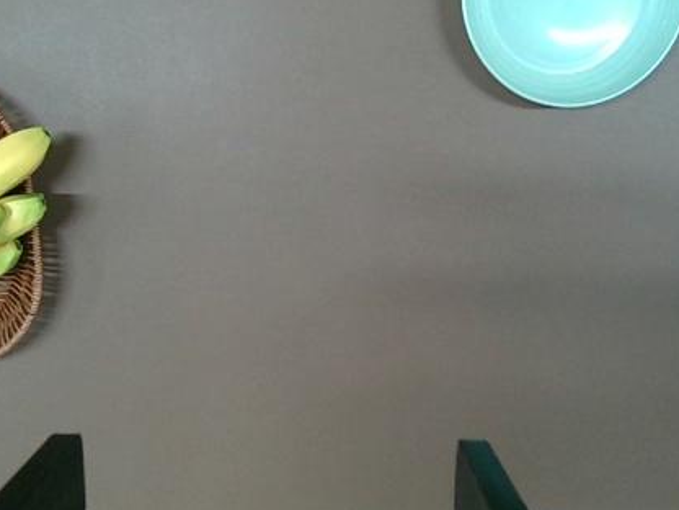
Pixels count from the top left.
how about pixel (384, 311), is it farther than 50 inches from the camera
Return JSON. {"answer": false}
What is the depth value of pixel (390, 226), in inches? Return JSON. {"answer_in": 24.0}
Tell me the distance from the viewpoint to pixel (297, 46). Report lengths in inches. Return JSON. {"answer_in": 22.3}
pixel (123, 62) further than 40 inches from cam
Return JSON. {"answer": false}
